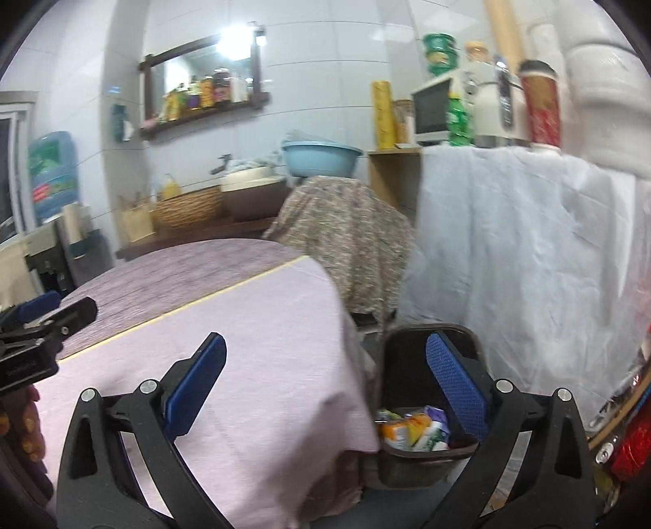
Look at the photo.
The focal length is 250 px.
**Question:** the depth at the spot at pixel <143, 219>, in metres? Number only.
**Answer:** 0.971

**Question:** the depth at the bin @ <407, 358>, in metres? Number only.
**Answer:** 0.527

**Question:** the depth at the spot at pixel <331, 296>, in metres? Number only.
**Answer:** 0.365

**Question:** the depth at the spot at pixel <263, 56>, in metres? Number only.
**Answer:** 1.005

**Question:** the depth at the spot at pixel <228, 462>, in metres? Number only.
**Answer:** 0.141

**Question:** the depth at the spot at pixel <386, 259>, in metres? Number only.
**Answer:** 1.014

